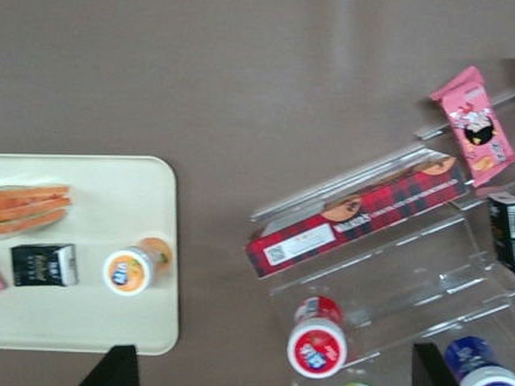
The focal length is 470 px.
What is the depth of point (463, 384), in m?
0.383
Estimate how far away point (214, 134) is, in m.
0.597
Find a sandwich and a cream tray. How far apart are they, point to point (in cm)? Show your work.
Sandwich: pixel (17, 207), depth ≈ 57.3 cm
Cream tray: pixel (99, 189), depth ≈ 61.1 cm
Offset across the image ≈ 8.9 cm
Depth offset = 61.1 - 57.3 = 3.8 cm
Distance = √(offset across the image² + depth offset²) = √(8.9² + 3.8²) = 9.7 cm
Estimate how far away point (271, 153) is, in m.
0.596
